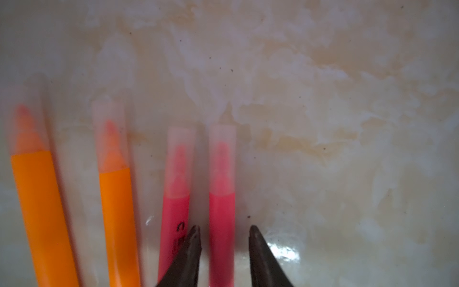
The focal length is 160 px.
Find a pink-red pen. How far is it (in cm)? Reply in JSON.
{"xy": [222, 136], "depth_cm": 9.8}
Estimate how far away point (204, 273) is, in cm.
10.4
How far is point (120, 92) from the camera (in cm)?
9.7
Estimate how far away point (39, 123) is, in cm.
9.4
